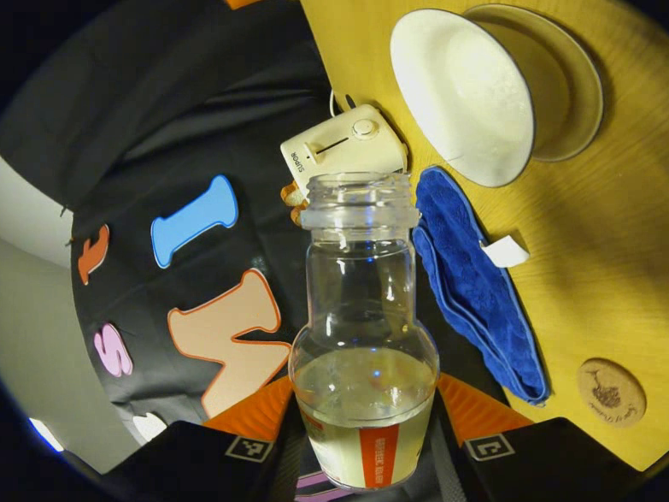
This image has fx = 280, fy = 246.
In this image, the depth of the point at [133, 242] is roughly 66 cm.
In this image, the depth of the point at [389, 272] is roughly 9 cm.
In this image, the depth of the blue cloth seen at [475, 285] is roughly 29 cm.
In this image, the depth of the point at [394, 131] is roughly 33 cm.
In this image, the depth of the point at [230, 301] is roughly 54 cm.
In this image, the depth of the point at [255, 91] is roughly 46 cm.
